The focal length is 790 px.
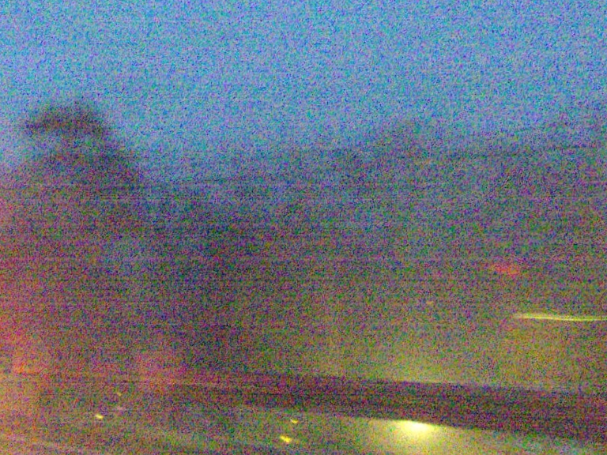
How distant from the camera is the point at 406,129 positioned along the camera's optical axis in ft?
170

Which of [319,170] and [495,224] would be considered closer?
[319,170]

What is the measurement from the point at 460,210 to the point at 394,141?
38.6ft

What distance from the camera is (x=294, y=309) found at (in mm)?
46561

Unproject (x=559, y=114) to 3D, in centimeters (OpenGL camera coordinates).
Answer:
(1480, 638, -4964)

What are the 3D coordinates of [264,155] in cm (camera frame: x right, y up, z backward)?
(-315, 538, -6130)

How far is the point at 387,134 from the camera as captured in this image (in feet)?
177

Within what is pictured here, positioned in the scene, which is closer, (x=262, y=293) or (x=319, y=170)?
(x=319, y=170)

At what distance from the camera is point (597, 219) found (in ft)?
158

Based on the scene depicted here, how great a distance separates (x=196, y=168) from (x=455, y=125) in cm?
1949

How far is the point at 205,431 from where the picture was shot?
64727 mm

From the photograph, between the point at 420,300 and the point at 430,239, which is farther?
the point at 430,239

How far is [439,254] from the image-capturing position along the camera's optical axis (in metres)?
59.2

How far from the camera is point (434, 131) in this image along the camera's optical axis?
178 ft

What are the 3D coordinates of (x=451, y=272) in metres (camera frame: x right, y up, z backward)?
(11.20, -3.47, -63.13)

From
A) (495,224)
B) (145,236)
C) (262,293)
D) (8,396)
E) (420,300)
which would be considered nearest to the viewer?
(8,396)

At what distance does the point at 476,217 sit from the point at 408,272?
7.53 metres

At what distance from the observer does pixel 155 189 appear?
3343 cm

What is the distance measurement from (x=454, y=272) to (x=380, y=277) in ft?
40.1

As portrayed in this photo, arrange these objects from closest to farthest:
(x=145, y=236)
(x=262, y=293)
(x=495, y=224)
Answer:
(x=145, y=236)
(x=262, y=293)
(x=495, y=224)

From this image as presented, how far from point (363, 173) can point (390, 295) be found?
747 centimetres

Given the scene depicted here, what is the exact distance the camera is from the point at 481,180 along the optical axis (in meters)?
51.8

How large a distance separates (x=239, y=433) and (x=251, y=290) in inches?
578
